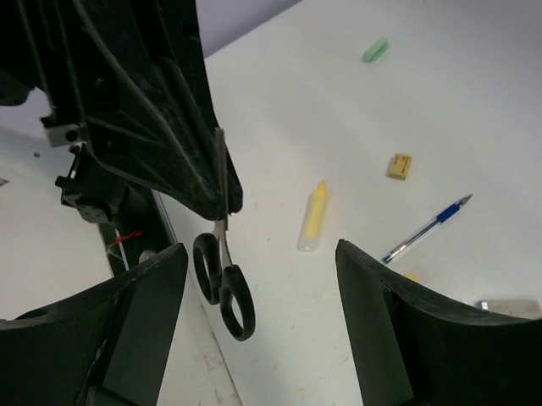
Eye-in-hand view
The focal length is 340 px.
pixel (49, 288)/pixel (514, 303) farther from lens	Pixel (49, 288)
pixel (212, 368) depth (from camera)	40.3 centimetres
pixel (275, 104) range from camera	56.1 centimetres
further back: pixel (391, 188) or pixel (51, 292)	Pixel (51, 292)
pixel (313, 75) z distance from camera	56.6 centimetres
